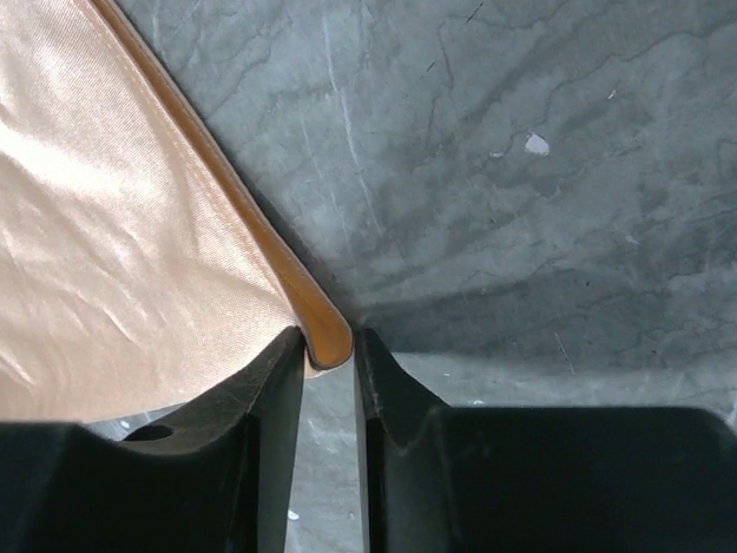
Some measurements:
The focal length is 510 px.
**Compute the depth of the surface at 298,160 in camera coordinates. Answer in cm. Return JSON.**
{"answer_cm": 12.6}

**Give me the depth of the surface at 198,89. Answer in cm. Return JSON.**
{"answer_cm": 12.6}

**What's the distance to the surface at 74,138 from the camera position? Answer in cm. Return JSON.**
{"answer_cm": 15.5}

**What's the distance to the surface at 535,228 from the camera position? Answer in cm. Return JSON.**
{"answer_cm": 11.0}

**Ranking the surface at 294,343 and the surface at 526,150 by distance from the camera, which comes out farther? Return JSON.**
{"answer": "surface at 294,343"}

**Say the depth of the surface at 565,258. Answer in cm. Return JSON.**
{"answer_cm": 11.1}

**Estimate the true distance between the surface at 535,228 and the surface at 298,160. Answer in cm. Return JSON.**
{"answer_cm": 5.8}

